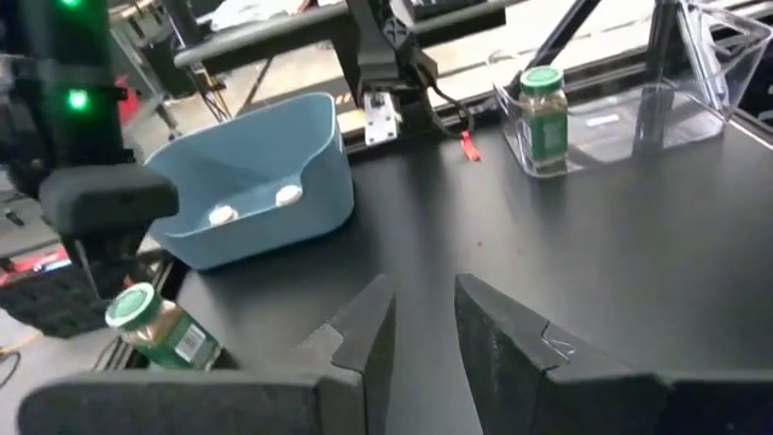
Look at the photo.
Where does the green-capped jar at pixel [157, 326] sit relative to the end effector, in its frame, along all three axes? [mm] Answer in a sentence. Move the gripper 217 mm left, 151 mm down and 195 mm forward.
